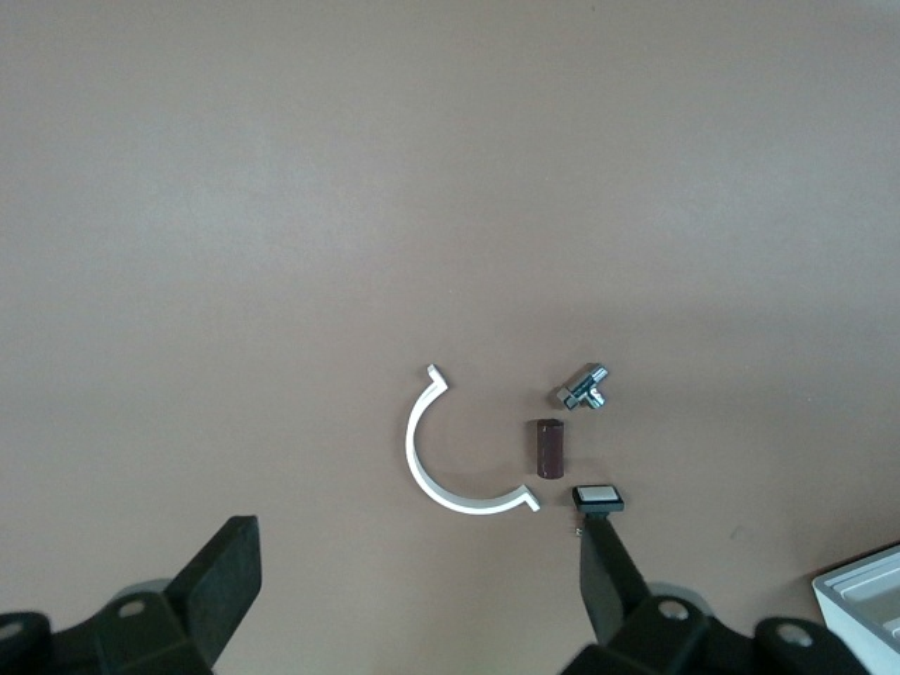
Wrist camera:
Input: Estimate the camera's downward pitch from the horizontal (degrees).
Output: 81 deg
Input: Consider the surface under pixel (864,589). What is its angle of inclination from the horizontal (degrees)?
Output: 17 deg
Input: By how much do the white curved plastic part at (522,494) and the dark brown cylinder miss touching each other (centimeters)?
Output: 2.2 centimeters
